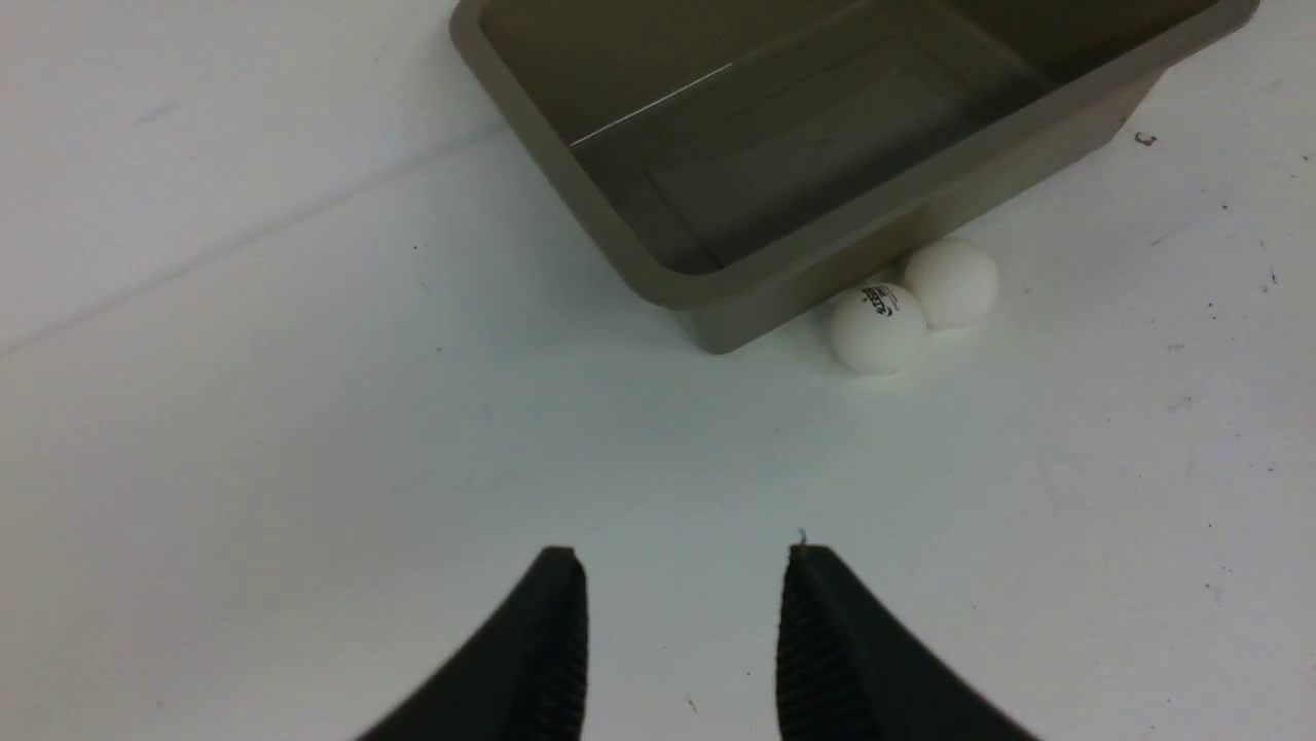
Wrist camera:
Q: Is the width of the logo ball above 4 inches?
A: No
